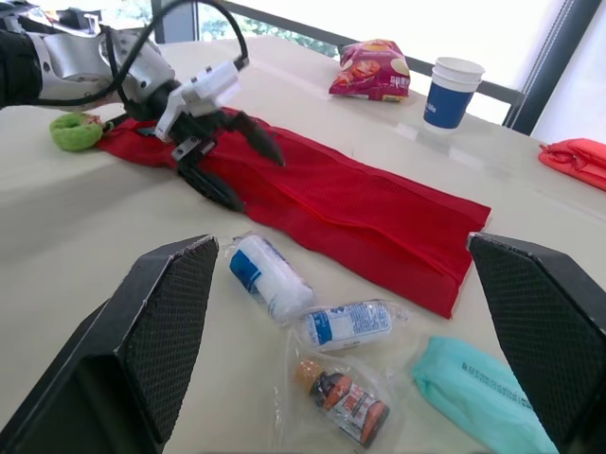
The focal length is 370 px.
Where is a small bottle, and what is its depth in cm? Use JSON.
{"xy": [358, 413], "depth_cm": 22.0}
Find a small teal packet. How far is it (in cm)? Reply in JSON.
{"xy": [476, 392], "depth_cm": 23.2}
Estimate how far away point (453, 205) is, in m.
0.416
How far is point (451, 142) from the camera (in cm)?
56.5
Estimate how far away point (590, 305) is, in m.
0.063
